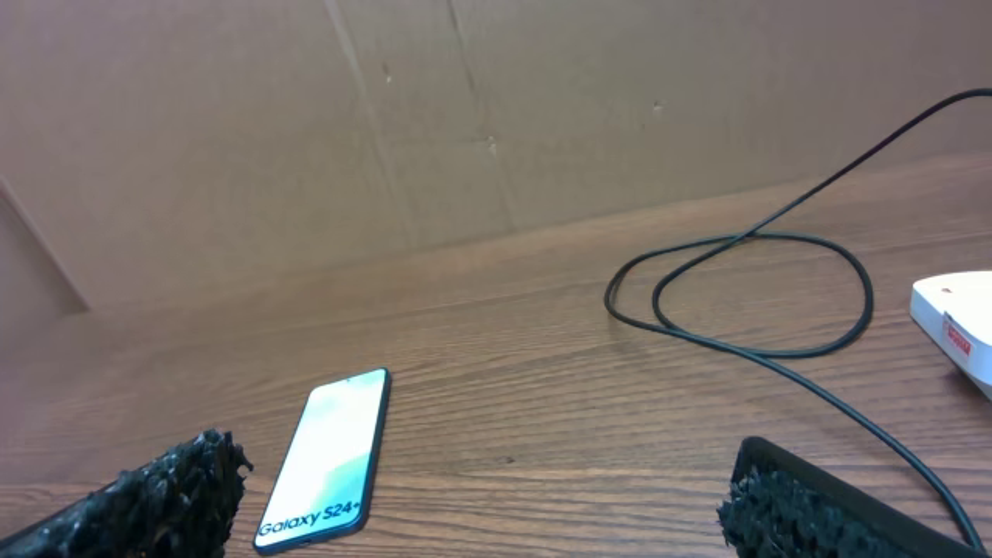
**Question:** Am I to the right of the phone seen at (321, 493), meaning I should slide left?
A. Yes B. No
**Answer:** A

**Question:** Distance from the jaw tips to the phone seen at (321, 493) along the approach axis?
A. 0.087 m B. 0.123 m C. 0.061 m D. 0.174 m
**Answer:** D

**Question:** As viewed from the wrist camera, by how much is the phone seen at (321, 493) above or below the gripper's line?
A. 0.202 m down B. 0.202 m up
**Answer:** A

